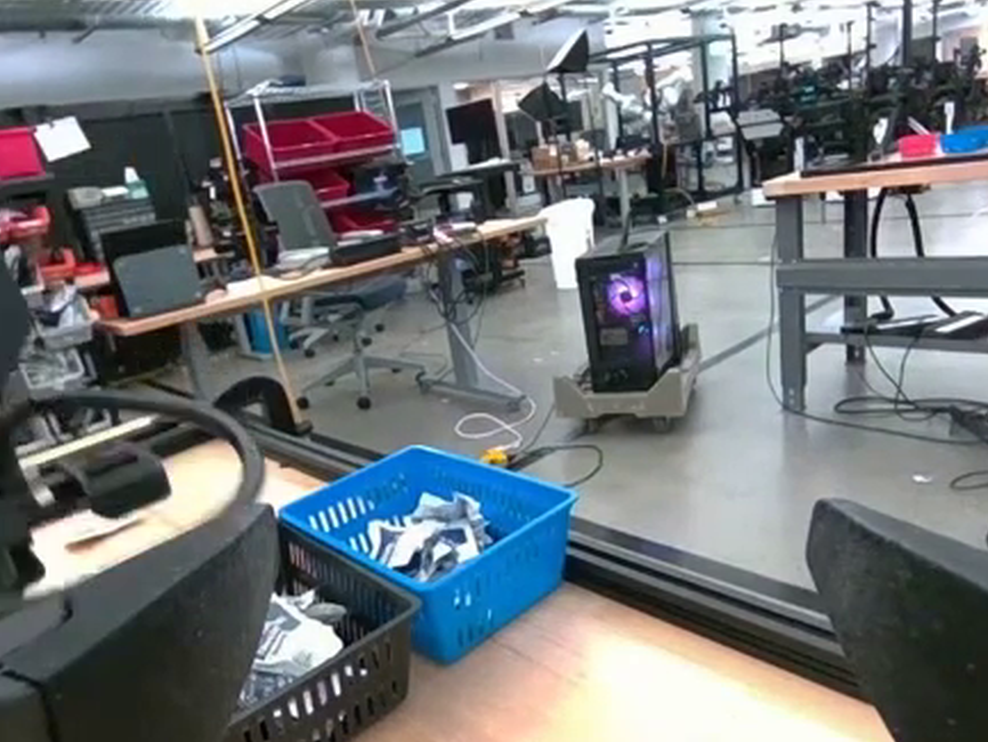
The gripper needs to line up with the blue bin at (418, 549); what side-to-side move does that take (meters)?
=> Left 0.040 m.
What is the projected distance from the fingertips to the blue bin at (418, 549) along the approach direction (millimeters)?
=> 280 mm.
